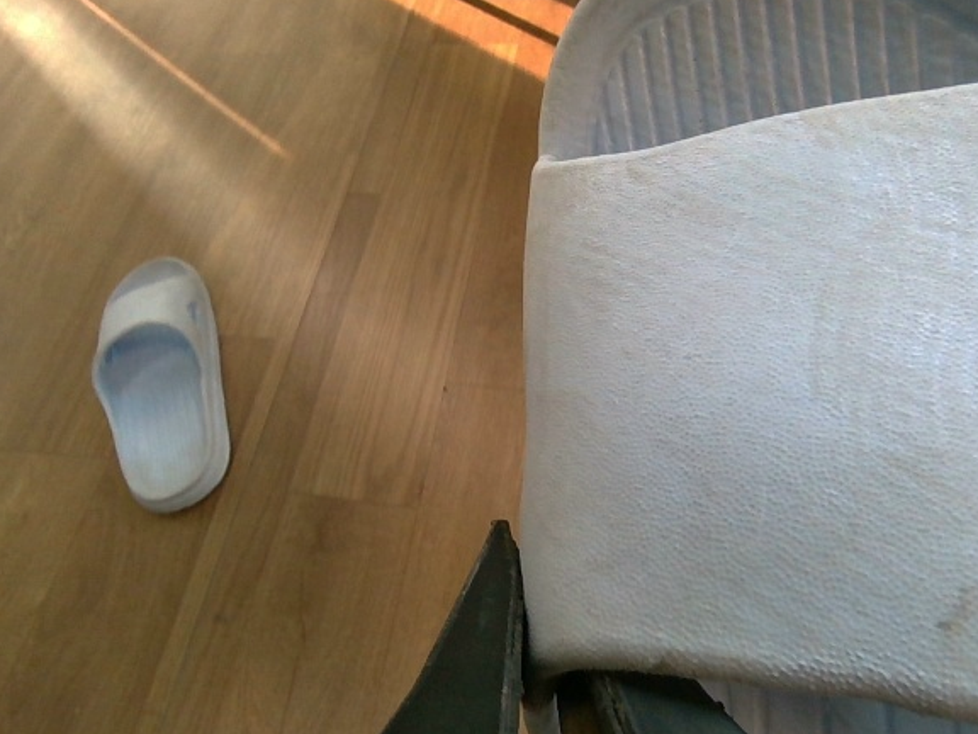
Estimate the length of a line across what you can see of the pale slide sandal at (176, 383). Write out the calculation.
True size ≈ 10.0 cm
Opposite edges: (98, 392), (221, 379)
Apparent size = √((221 - 98)² + (392 - 379)²) = 124 px
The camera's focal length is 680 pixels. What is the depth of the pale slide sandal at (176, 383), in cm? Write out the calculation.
Depth = focal length · true size / apparent size = 680 · 10.0 / 124 = 54.8 cm
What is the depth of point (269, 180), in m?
0.68
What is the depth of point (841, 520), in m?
0.06
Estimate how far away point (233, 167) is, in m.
0.69
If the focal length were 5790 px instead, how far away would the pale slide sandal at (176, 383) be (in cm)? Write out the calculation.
Depth = focal length · true size / apparent size = 5790 · 10.0 / 124 = 466.9 cm
